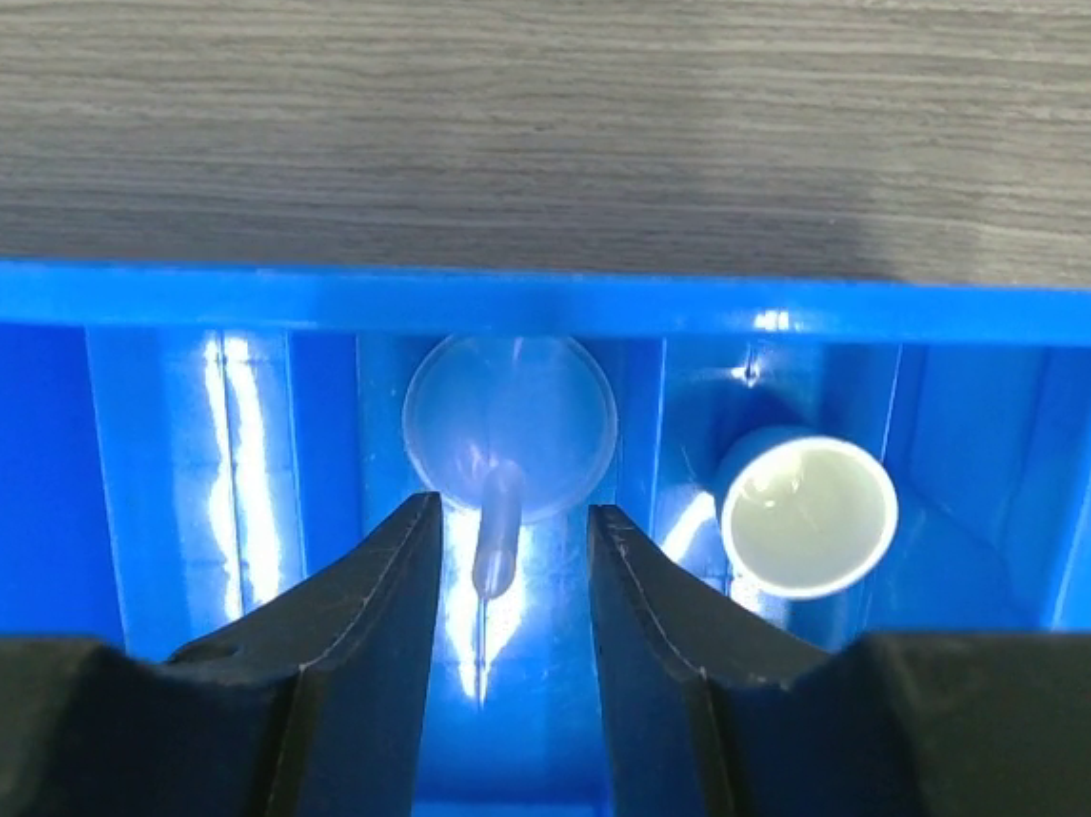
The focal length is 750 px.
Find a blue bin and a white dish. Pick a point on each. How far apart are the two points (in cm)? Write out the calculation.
Blue bin: pixel (27, 450), depth ≈ 19.6 cm
White dish: pixel (808, 515), depth ≈ 20.1 cm
Difference in the image plane ≈ 20.9 cm
Depth difference = 20.1 - 19.6 = 0.5 cm
Total distance = √(difference in the image plane² + depth difference²) = √(20.9² + 0.5²) = 20.9 cm
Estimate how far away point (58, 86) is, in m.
0.207
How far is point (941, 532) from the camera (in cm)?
19.4
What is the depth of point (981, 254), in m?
0.216
